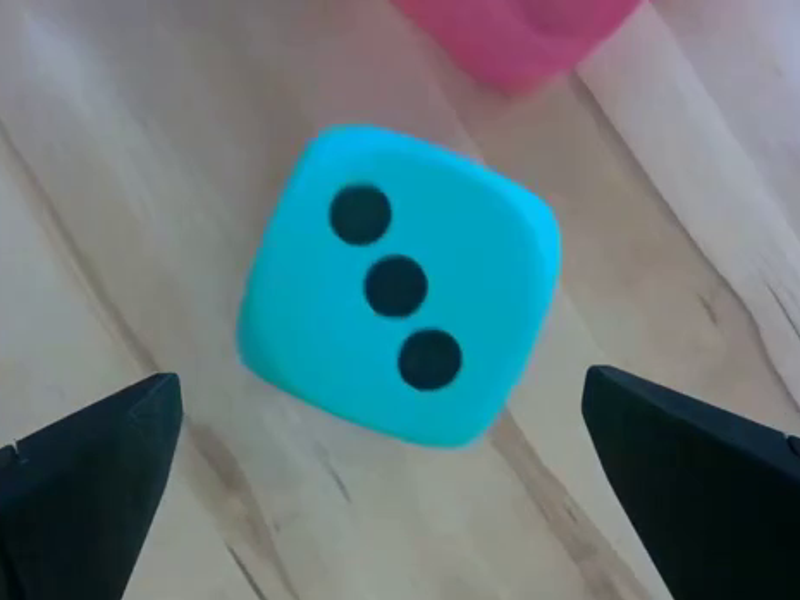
Prompt: Could a parallel gripper set to 7 inches close around the teal die? (yes/no)
Response: yes

Prompt: In this picture, how far from the camera is the teal die? [inches]
Response: around 6.0 inches

